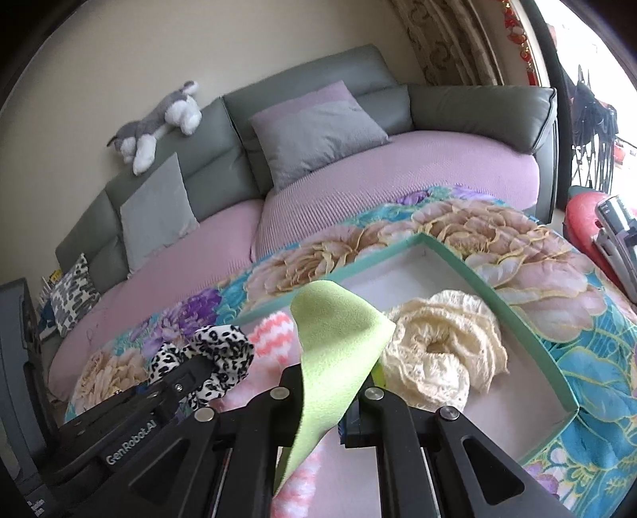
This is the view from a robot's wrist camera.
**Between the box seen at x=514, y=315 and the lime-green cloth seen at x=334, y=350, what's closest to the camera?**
lime-green cloth

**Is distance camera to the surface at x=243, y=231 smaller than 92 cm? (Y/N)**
Y

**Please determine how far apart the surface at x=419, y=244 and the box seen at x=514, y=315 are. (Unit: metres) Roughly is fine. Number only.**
0.13

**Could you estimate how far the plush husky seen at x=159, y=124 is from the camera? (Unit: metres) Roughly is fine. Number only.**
0.79

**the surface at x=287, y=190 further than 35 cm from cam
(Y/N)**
Y

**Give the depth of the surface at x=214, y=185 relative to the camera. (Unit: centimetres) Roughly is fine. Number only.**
87

